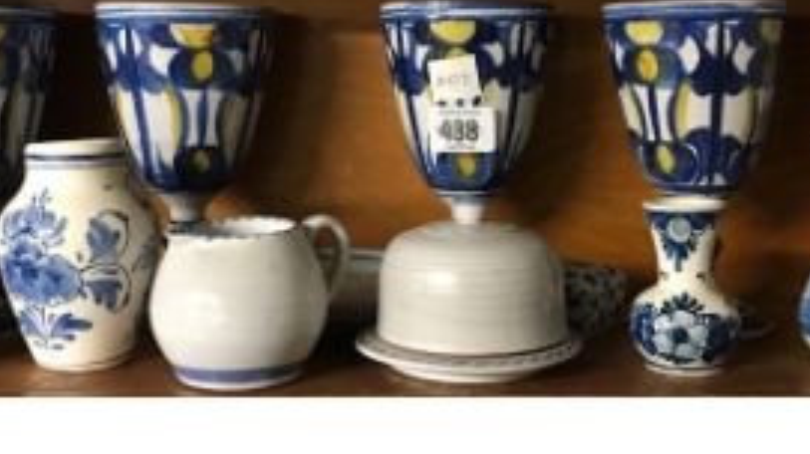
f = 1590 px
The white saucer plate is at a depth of 72.8 centimetres.
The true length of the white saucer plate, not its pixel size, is 10.1 centimetres.
